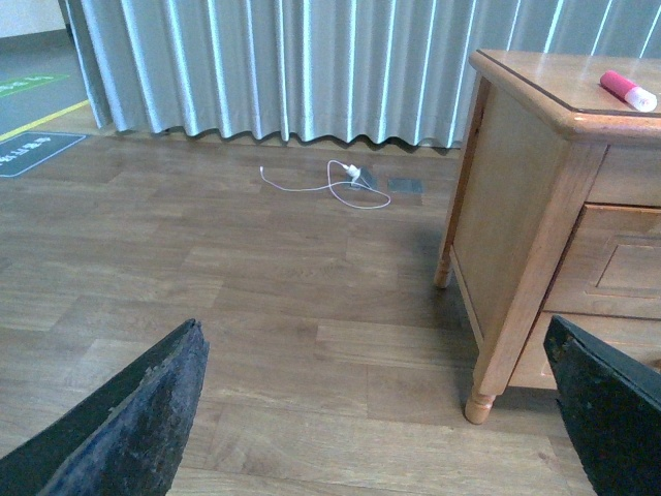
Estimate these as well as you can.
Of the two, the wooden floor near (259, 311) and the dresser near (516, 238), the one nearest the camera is the dresser.
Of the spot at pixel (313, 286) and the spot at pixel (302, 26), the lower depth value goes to the spot at pixel (313, 286).
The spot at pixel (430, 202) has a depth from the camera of 137.0 cm.
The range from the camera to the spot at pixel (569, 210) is 43.7 cm.
